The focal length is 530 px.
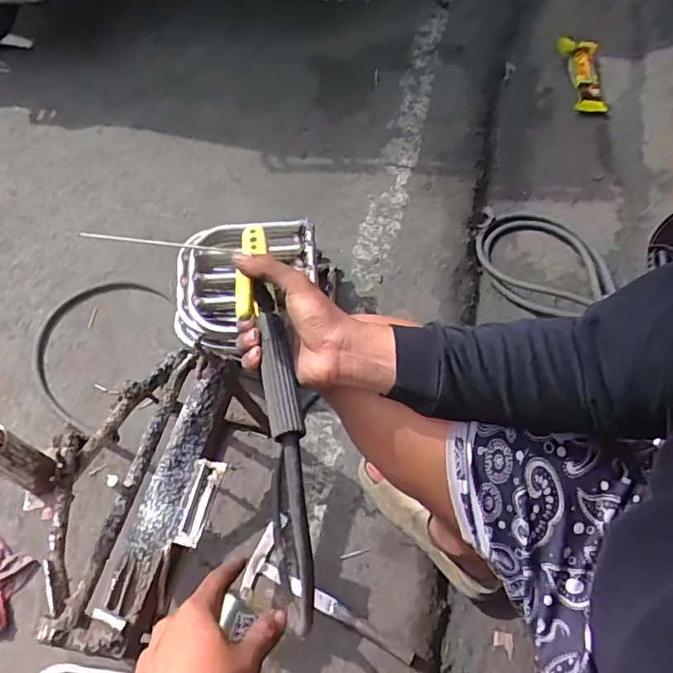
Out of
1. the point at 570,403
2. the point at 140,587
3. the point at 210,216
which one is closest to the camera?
the point at 570,403

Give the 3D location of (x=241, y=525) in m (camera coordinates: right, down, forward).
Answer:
(-0.163, 0.324, 0.917)

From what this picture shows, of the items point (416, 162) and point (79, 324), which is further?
point (416, 162)

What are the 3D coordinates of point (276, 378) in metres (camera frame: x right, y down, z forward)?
(-0.055, 0.038, 0.487)

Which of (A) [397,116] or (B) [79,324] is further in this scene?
(A) [397,116]

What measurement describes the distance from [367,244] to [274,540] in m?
0.658

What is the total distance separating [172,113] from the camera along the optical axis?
5.088ft

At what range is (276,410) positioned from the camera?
0.468m

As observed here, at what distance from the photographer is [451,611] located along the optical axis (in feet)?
2.888

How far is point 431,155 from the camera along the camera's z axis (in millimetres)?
1347

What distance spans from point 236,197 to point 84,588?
934 mm

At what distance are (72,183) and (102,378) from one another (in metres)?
0.617

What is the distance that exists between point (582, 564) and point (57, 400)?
96.1 centimetres

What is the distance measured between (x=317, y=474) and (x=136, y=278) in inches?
24.05

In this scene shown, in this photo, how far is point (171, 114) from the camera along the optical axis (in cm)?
155.5

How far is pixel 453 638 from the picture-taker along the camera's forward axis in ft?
2.848

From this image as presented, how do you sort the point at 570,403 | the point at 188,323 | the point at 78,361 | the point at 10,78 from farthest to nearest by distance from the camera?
the point at 10,78 → the point at 78,361 → the point at 188,323 → the point at 570,403

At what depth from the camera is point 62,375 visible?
1.079m

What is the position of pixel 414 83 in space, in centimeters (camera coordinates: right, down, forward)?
(22.1, -71.6, 151.3)

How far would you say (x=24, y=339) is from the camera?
112.3 centimetres

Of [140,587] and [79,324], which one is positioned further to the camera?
[79,324]

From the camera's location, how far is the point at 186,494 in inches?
27.67

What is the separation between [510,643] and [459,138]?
114.2 centimetres
